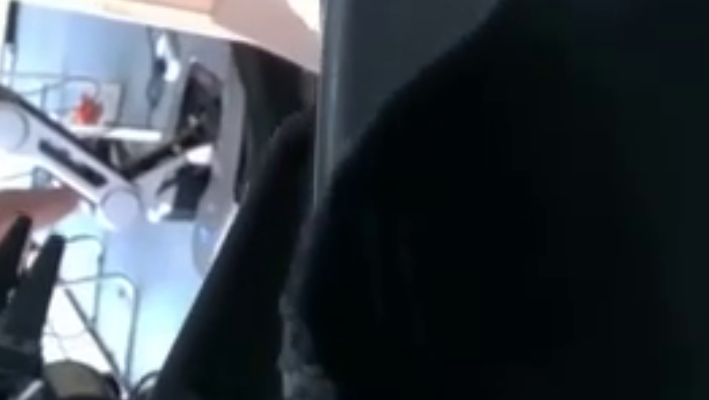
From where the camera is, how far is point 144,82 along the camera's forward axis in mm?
3029

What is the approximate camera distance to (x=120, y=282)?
3245 mm

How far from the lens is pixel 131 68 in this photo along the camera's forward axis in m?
3.205

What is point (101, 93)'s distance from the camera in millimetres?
3308

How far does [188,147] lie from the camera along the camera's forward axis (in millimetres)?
2227

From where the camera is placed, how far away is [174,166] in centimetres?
221.7

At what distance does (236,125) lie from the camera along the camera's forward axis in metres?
2.100
